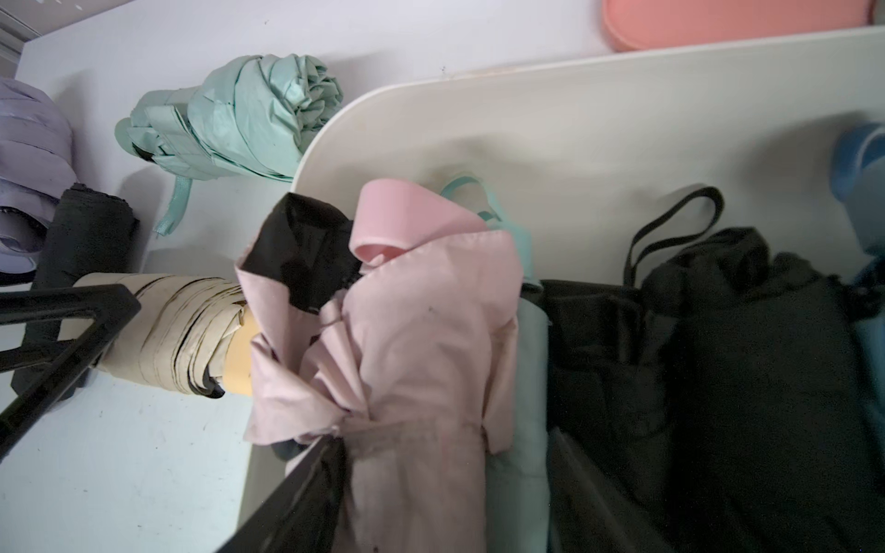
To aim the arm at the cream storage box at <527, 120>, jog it 3.7 centimetres right and 8.3 centimetres up.
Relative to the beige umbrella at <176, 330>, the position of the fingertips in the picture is lower.
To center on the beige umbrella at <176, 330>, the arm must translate left.
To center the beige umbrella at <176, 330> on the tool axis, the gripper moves 16.6 centimetres left and 2.6 centimetres down.
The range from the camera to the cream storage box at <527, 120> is 14.5 centimetres.
